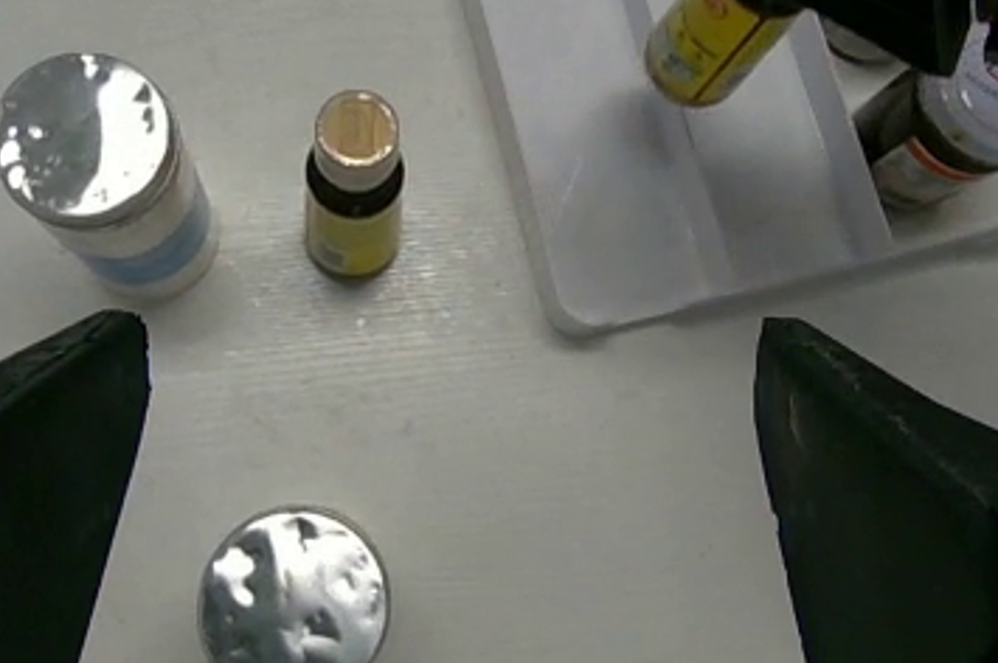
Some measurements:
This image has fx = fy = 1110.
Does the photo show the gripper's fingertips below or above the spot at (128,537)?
above
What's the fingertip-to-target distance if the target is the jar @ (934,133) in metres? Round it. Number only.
0.38
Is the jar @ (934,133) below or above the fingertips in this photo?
above
